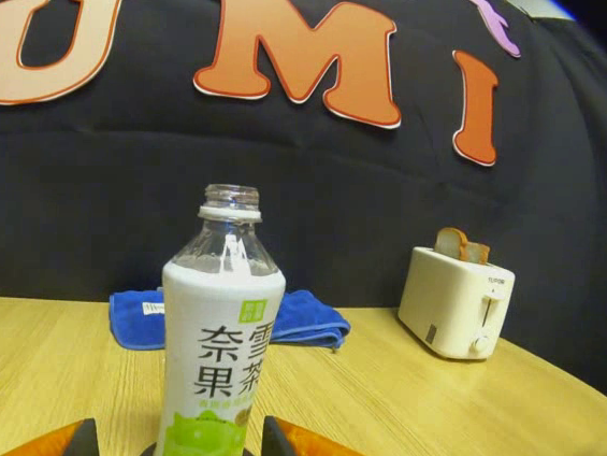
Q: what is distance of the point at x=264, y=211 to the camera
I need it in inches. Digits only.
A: 23.2
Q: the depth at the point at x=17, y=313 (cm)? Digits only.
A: 38.8
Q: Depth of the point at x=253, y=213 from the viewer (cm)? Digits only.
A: 16.6
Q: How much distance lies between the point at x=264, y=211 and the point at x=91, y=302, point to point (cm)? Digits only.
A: 36.1
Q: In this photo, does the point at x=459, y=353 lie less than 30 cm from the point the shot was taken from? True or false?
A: False.
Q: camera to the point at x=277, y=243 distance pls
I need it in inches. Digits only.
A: 24.1
